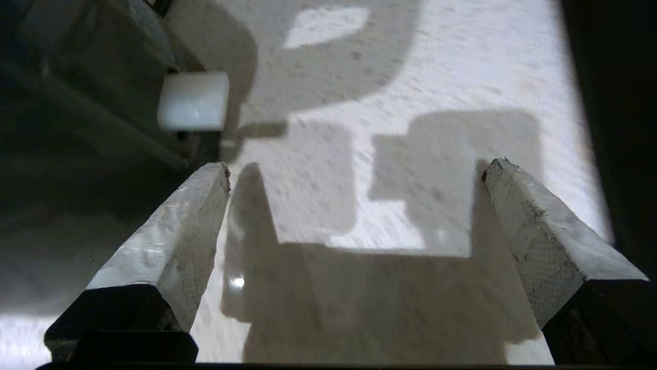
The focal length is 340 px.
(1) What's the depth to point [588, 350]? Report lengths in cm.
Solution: 6.7
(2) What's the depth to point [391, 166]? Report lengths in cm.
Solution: 13.8
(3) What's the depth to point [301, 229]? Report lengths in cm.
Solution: 13.5
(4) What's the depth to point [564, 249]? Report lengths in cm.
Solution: 7.5
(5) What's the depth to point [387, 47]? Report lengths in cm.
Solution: 15.3
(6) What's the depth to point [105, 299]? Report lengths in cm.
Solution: 6.6
